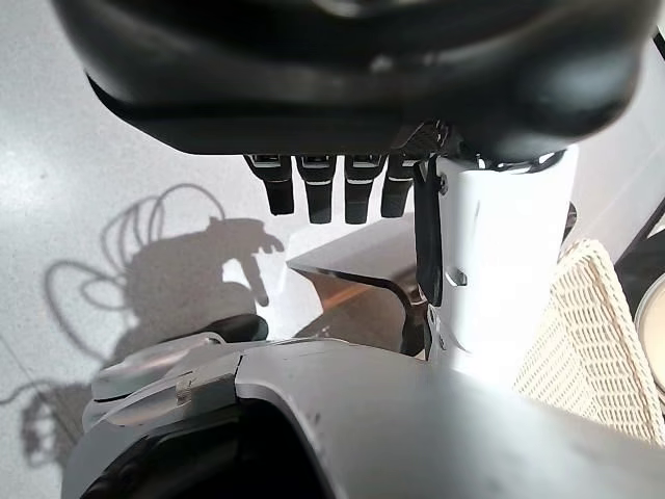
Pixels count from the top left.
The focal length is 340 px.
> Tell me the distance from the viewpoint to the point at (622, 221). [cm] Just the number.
87.9
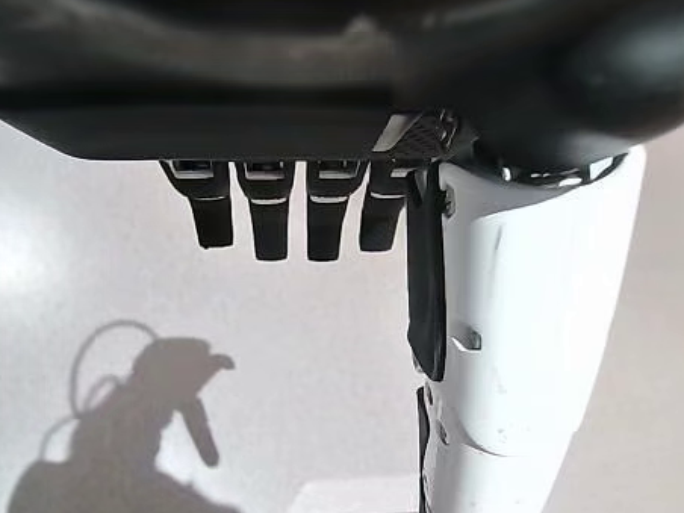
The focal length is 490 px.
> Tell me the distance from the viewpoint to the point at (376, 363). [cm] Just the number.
68.6
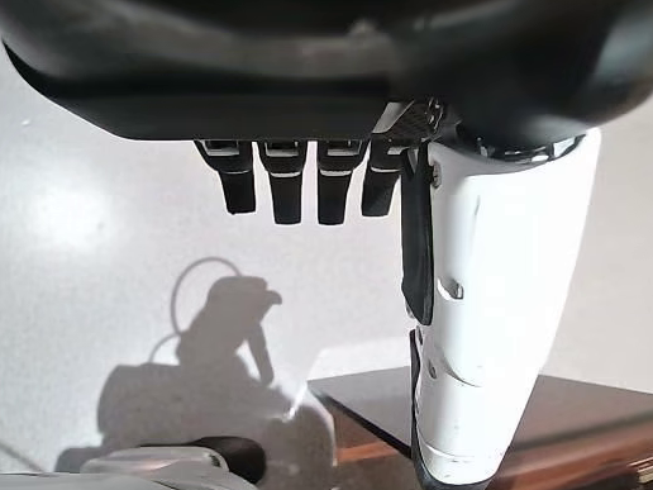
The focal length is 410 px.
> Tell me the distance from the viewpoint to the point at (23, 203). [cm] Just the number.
56.4
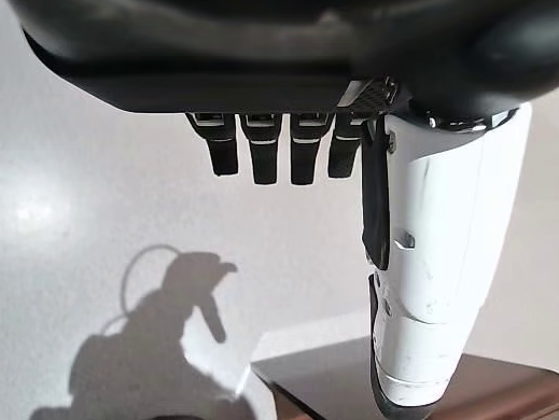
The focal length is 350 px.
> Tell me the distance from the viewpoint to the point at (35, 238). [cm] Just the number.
56.8
